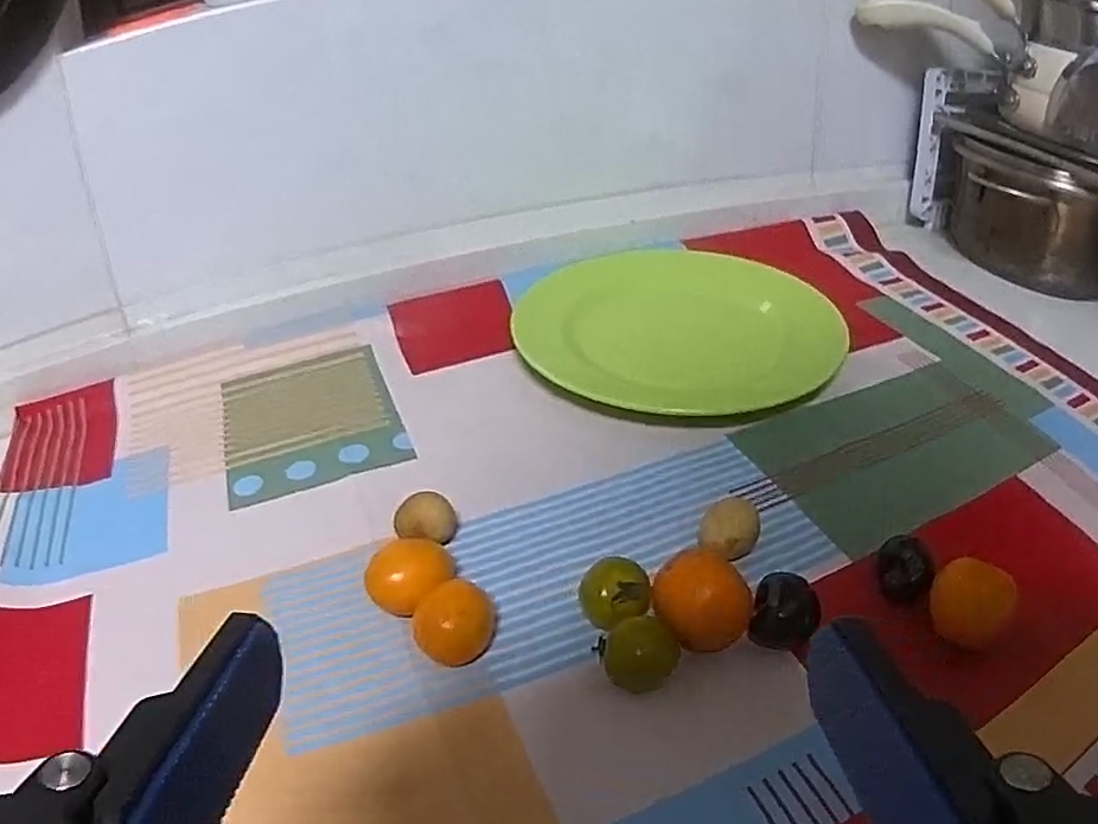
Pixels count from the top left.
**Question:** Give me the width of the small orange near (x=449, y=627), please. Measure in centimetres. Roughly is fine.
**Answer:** 3 centimetres.

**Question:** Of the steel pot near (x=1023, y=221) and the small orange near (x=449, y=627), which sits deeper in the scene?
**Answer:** The steel pot.

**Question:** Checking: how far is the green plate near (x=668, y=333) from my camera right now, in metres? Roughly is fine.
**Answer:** 0.47 metres.

